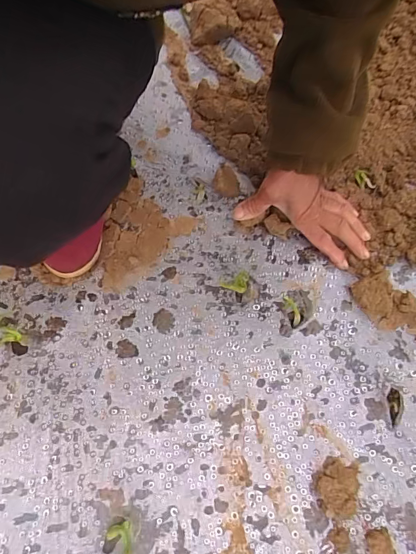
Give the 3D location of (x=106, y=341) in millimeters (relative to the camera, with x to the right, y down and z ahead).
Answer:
(-108, 69, 420)

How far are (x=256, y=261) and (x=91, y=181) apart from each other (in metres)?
0.266

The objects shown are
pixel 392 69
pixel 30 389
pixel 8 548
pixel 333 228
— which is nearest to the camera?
pixel 8 548

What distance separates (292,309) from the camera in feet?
1.378

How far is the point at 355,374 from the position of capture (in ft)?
1.283

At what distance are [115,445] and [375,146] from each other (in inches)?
19.56

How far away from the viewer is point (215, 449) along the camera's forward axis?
1.212 ft

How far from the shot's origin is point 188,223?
490 millimetres

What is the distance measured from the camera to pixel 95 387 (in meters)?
0.396

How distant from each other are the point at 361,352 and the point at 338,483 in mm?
125

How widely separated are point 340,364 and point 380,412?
0.183ft

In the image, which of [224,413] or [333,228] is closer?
[224,413]

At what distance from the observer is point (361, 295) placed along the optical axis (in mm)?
421

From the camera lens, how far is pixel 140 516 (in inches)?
13.56

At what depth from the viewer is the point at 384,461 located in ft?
1.177

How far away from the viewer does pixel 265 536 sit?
344 mm

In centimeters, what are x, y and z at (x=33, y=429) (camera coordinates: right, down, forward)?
(-16.8, 14.7, 37.8)

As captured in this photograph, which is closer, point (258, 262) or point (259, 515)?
point (259, 515)

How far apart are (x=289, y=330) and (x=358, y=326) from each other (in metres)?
0.073

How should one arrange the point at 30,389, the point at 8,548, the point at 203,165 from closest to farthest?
the point at 8,548
the point at 30,389
the point at 203,165

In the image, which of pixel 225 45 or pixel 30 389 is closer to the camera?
pixel 30 389

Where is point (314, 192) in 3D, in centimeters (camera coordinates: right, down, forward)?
(12.0, -9.4, 44.1)

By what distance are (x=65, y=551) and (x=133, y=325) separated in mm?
207
